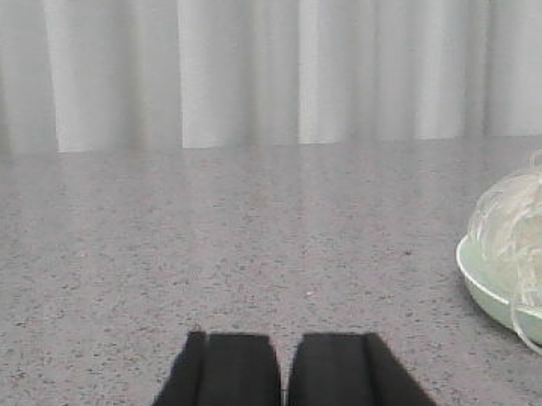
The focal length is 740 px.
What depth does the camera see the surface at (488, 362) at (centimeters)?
34 cm
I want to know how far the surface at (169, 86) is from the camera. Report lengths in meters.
0.79 m
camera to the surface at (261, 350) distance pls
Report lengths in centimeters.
11 cm
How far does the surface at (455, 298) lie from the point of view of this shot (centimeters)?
41 cm
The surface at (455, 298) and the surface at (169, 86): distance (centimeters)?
47 cm
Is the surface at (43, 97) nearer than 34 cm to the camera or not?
no
